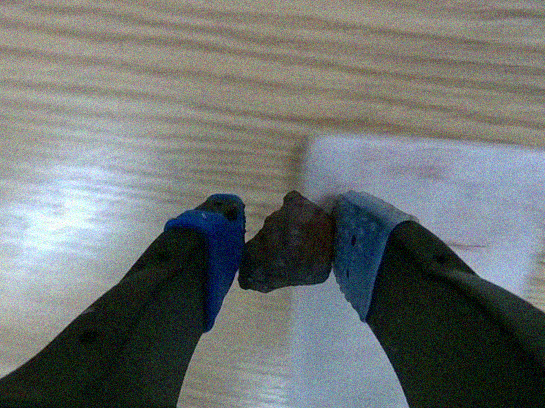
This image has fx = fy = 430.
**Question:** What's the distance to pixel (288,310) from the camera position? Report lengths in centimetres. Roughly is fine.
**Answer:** 15

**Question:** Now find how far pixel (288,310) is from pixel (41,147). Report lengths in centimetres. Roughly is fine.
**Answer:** 10

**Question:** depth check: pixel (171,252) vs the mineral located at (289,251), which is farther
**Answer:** mineral located at (289,251)

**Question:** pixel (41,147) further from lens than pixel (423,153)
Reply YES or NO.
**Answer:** YES

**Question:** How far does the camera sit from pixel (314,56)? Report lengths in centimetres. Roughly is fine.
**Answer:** 12

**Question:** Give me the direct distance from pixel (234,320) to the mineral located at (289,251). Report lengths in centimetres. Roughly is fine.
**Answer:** 4

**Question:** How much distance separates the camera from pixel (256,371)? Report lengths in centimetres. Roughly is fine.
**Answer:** 16

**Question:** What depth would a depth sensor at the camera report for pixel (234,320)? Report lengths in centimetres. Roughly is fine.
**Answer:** 15

